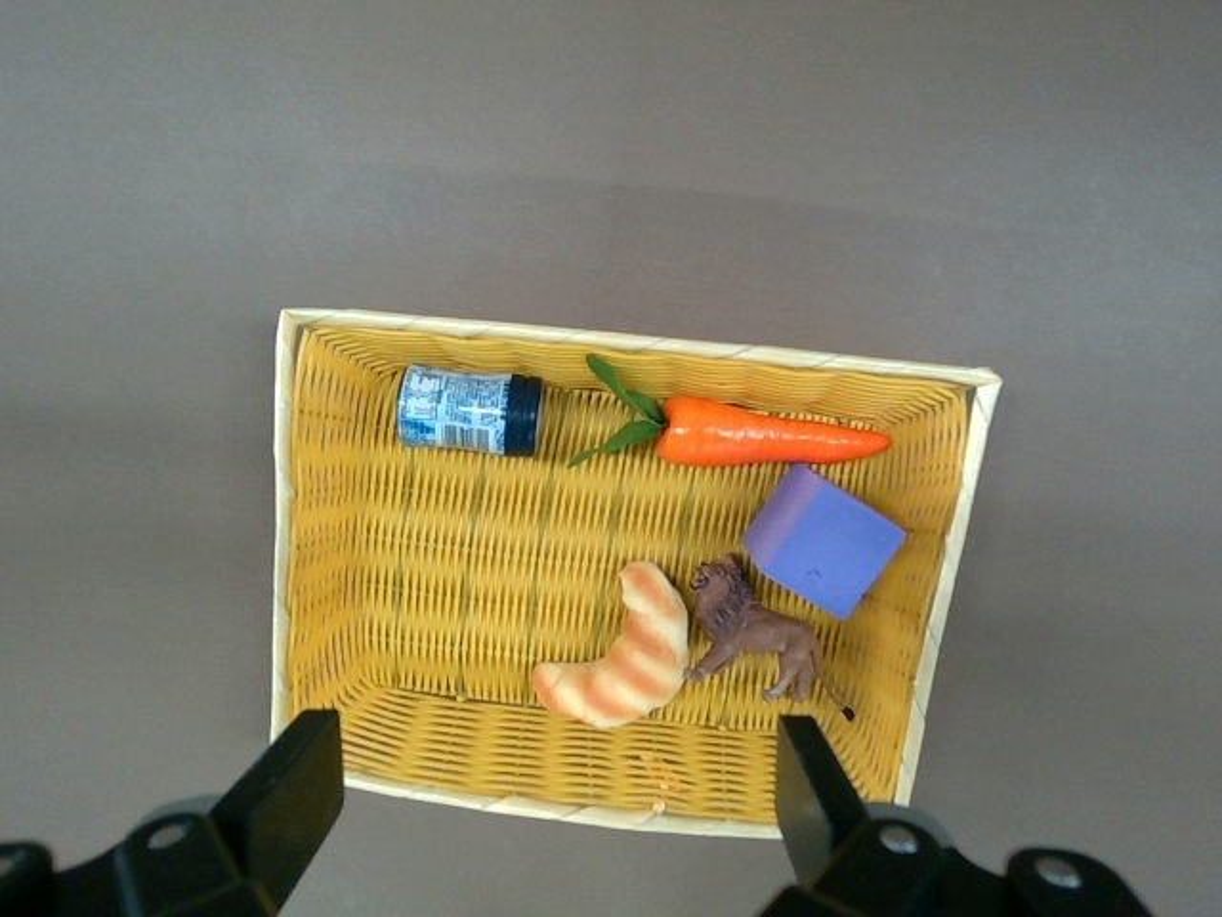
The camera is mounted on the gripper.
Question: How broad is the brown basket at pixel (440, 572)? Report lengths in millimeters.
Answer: Roughly 381 mm.

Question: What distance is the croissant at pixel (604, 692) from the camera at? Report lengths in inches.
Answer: The croissant at pixel (604, 692) sits about 18.2 in away.

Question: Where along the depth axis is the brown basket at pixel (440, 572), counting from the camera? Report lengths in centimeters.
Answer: The depth is 47.9 cm.

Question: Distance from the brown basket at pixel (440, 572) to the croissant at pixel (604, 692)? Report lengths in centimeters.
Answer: Approximately 13.0 cm.

